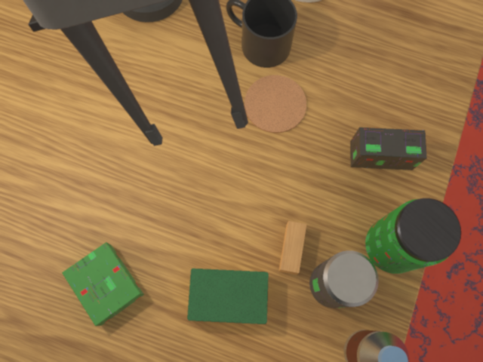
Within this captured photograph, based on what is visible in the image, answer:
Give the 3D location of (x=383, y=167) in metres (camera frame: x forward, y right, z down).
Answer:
(0.730, 0.215, -0.021)

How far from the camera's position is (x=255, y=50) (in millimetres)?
744

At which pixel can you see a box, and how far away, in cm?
[103, 284], 65.9 cm

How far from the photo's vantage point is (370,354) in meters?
0.57

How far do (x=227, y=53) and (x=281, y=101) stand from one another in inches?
18.68

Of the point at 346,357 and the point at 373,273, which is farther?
the point at 346,357

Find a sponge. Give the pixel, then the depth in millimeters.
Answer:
[228, 296], 649 millimeters

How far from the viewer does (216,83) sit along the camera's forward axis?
30.55 inches

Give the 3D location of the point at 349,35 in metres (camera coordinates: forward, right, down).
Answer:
(0.802, 0.178, -0.241)

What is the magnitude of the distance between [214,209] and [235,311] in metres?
0.15

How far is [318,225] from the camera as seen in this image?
71.5cm

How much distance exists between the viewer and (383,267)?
0.67 meters

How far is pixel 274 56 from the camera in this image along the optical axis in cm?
75.1

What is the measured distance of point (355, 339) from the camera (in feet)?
2.06

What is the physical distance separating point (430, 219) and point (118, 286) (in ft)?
1.35

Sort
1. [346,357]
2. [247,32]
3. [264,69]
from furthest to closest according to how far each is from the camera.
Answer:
[264,69], [247,32], [346,357]

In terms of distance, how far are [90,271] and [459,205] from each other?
45.80 inches

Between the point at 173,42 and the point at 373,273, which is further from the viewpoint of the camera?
the point at 173,42

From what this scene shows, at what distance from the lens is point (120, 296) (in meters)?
0.66
